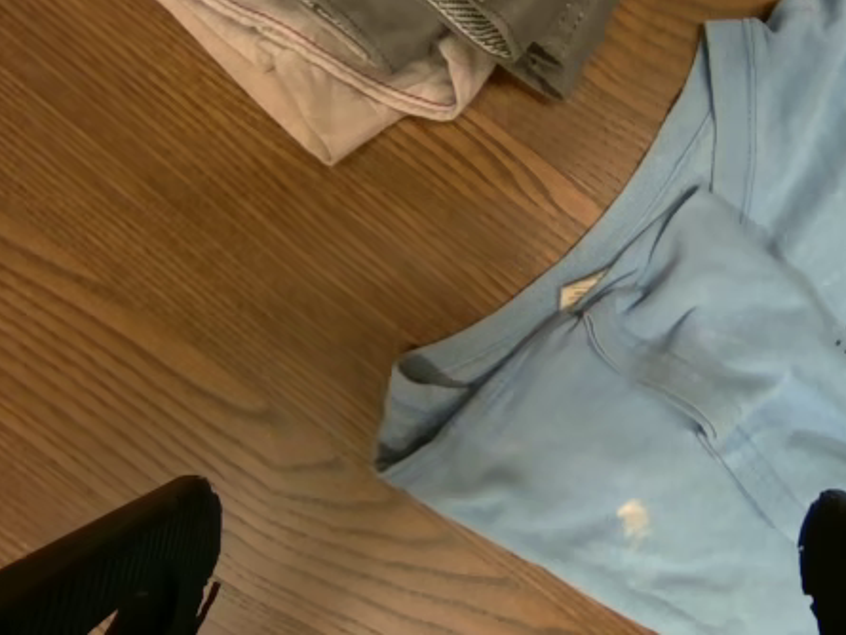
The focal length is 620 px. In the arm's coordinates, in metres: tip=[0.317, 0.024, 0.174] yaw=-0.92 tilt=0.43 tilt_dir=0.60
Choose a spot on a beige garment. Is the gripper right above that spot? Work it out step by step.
Beige garment: at (295, 63)
Where the gripper would land: (502, 357)
Gap right in the picture ≈ -0.085 m
Gap up in the picture ≈ 0.121 m
Picture right, in the arm's axes = (cos(yaw), sin(yaw)) = (cos(-0.92), sin(-0.92)) = (0.606, -0.796)
Picture up, in the arm's axes = (-sin(yaw), cos(yaw)) = (0.796, 0.606)
Move = gap right × picture right + gap up × picture up = -0.085 × (0.606, -0.796) + 0.121 × (0.796, 0.606) = (0.045, 0.141) m
Goal = tip + move = (0.317, 0.024) + (0.045, 0.141) = (0.362, 0.165) m
Length of the move = √(0.045² + 0.141²) = 0.148 m
Lined up (within 0.02 m)? 0.148 ≥ 0.02, so no
